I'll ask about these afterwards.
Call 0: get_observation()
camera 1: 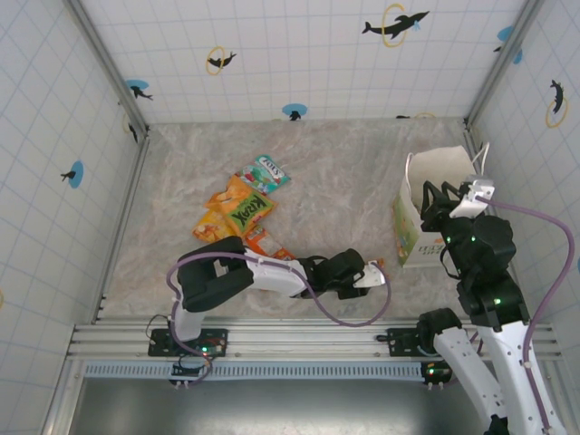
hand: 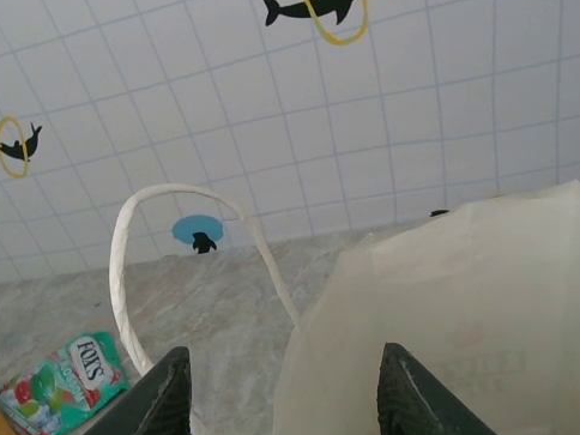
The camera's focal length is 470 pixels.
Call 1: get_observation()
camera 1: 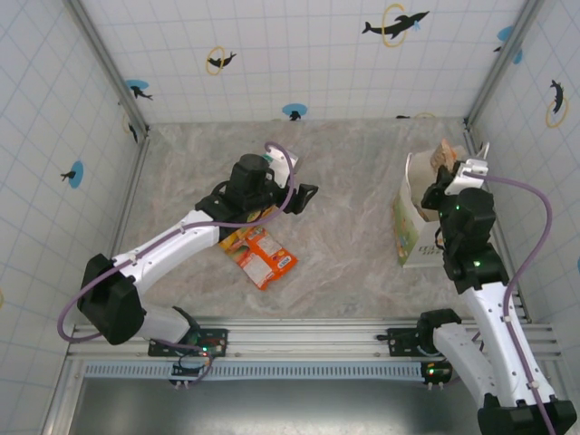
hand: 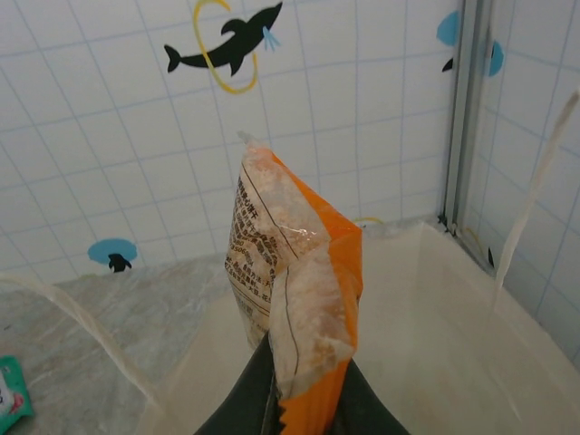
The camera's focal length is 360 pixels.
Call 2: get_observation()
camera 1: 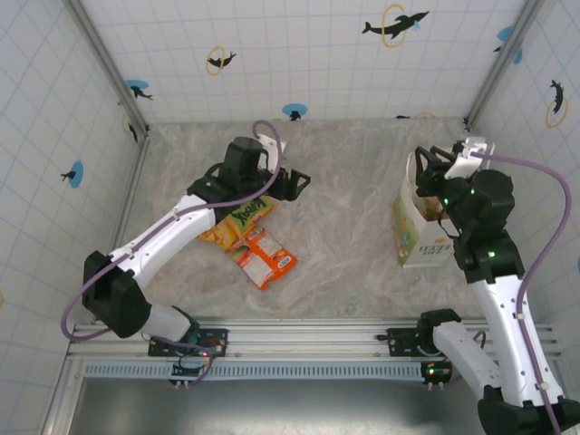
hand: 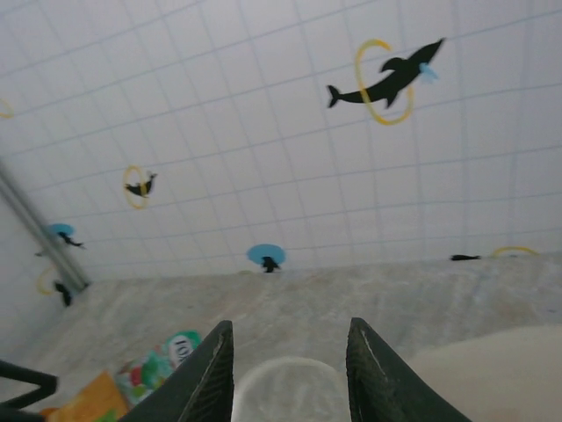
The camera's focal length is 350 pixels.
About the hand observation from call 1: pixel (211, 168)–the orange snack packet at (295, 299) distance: 0.538 meters.
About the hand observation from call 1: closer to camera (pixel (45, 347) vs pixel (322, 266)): Pixel (322, 266).
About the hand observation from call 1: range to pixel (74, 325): 0.554 meters.
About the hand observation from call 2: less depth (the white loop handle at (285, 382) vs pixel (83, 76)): The white loop handle at (285, 382).
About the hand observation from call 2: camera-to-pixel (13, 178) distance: 0.804 meters.
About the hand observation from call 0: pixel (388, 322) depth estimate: 0.275 meters.
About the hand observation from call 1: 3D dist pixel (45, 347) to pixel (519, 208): 0.716 meters.
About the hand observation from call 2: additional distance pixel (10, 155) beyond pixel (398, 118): 0.233 meters.
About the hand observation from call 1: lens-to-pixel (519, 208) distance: 0.490 meters.
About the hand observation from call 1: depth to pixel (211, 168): 0.587 meters.
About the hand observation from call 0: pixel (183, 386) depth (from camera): 0.091 meters.
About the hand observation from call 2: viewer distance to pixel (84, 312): 0.816 meters.
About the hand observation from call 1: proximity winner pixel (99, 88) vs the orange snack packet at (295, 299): The orange snack packet at (295, 299).
